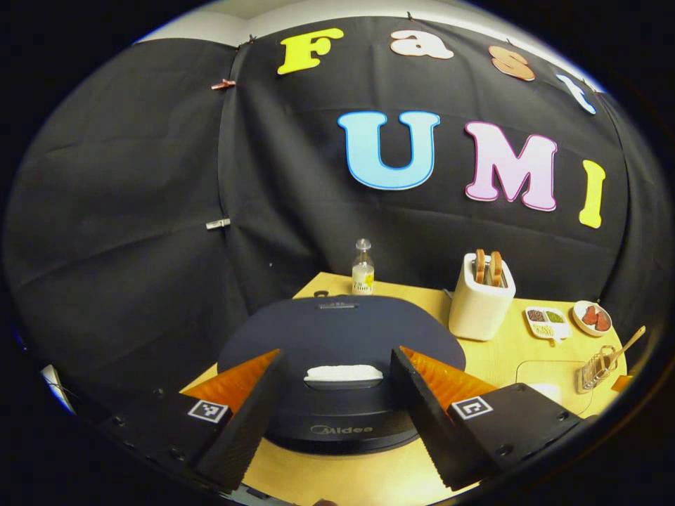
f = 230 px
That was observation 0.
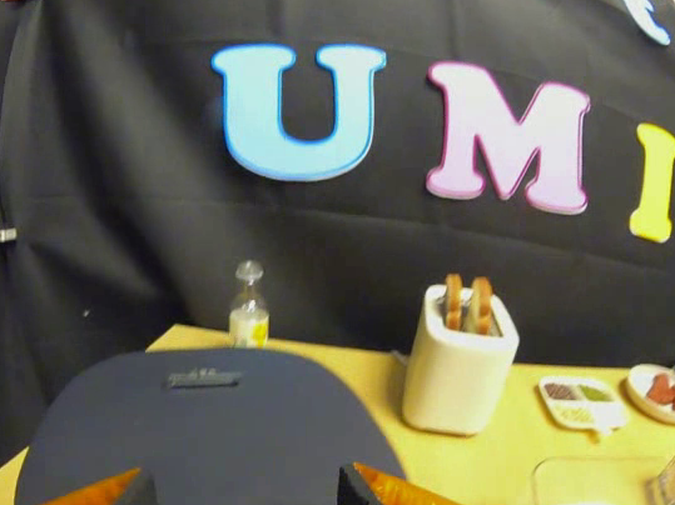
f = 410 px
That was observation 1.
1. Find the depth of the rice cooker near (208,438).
20.1 cm
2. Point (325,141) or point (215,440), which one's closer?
Point (215,440)
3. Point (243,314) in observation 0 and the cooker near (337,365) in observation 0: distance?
92.2 cm
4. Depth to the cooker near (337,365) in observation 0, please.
14.7 cm
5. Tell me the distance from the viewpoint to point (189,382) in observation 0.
64.2 cm
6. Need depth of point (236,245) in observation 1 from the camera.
74.8 cm
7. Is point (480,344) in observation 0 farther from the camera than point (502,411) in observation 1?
No
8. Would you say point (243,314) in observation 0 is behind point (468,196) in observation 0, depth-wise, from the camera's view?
Yes
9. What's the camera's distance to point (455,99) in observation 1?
71.0 cm
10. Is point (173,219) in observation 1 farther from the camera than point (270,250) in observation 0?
No
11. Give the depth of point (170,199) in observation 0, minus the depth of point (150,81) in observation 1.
-11.0 cm
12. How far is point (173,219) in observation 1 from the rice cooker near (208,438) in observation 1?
61.7 cm
